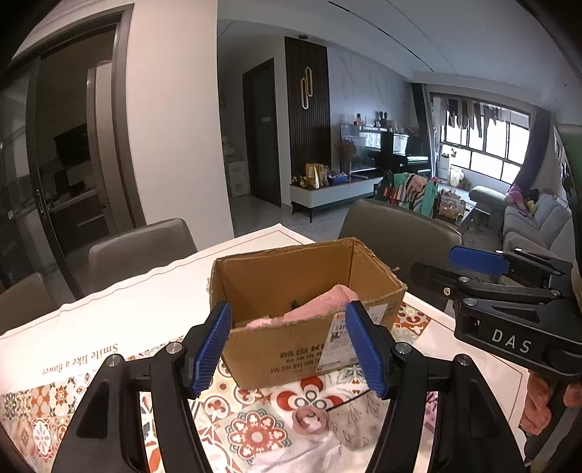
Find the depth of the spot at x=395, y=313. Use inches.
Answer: 10.2 in
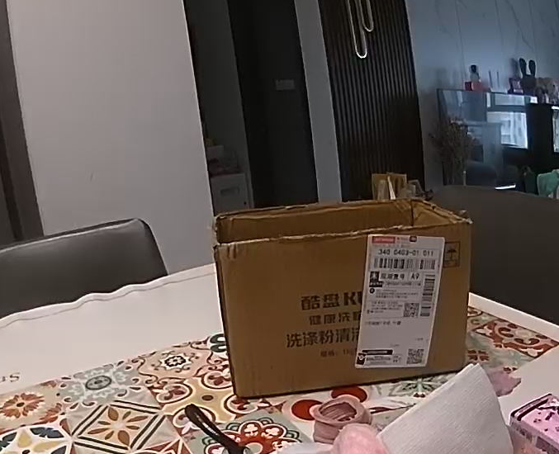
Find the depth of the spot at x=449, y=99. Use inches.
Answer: 125.7 in
